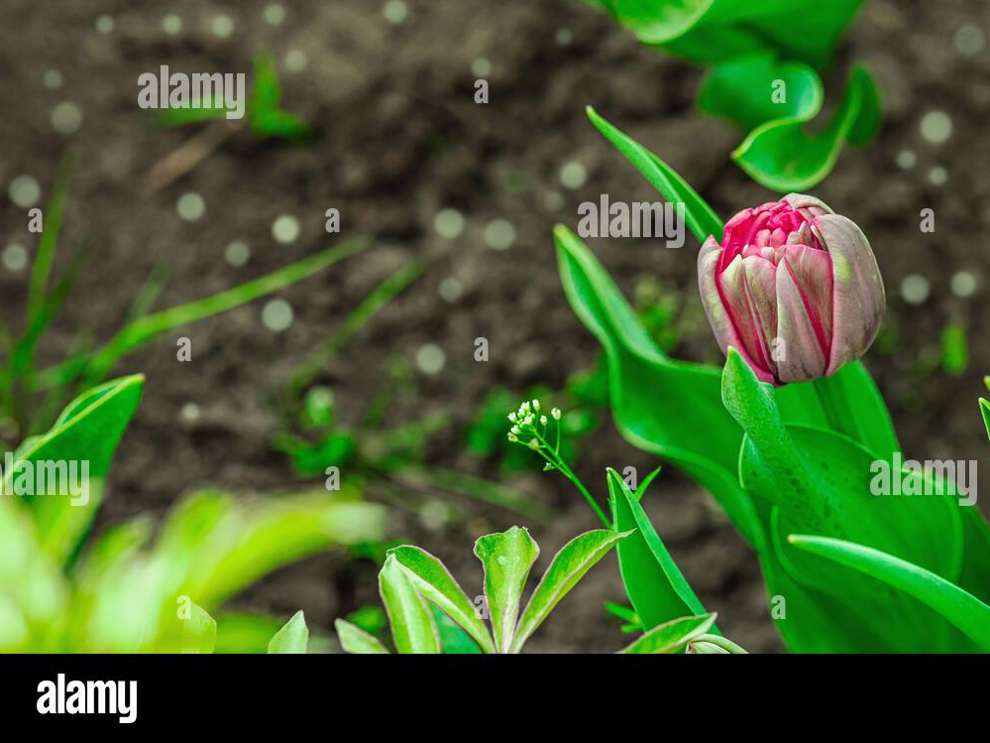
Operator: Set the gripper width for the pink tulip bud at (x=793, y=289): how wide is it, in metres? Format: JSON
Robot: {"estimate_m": 0.044}
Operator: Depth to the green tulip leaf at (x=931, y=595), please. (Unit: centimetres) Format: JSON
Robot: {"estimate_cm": 37.3}
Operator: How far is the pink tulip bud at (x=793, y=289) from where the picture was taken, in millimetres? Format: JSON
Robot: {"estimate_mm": 390}
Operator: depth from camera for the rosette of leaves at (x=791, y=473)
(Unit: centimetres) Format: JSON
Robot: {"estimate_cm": 40.9}
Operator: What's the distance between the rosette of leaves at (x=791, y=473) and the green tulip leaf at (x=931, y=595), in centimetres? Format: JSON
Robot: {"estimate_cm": 5.0}
